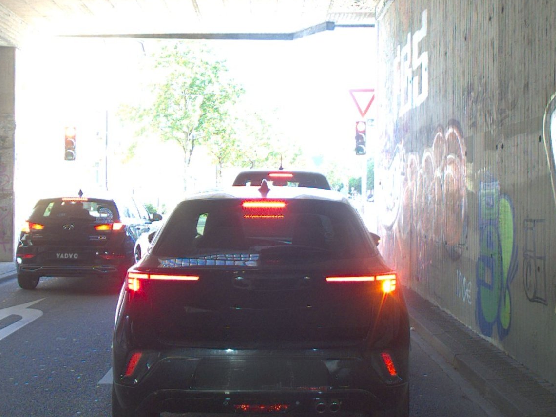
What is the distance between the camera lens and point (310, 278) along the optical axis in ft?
14.1

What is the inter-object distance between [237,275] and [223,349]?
0.38 metres

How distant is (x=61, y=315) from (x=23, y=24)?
816 cm

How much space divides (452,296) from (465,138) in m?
1.91

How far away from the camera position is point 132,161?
64.3 m

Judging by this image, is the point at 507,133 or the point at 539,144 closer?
the point at 539,144

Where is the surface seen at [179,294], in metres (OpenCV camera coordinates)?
(-0.54, 0.45, 4.35)

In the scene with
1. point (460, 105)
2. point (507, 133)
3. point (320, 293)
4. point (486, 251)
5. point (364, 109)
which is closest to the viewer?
point (320, 293)

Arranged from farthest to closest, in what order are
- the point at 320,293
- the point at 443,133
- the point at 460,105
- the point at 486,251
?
the point at 443,133
the point at 460,105
the point at 486,251
the point at 320,293

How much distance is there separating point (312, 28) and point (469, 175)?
9.13m

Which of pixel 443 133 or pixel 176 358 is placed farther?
pixel 443 133

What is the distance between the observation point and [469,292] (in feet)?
28.3

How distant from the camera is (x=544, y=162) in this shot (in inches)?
249

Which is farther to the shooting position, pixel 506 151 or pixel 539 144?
pixel 506 151

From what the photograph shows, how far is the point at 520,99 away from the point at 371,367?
3.45 metres

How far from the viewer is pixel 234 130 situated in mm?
59113

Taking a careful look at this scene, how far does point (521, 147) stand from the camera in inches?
270

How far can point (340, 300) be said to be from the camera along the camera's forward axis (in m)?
4.36

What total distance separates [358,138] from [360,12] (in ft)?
14.2

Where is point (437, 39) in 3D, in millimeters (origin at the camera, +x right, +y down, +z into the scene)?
(2095, -2110, 10221)

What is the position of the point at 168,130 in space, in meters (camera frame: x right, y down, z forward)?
(-7.54, -5.13, 54.30)

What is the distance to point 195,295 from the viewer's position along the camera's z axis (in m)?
4.40

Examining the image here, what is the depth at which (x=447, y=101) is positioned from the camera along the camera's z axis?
31.6ft
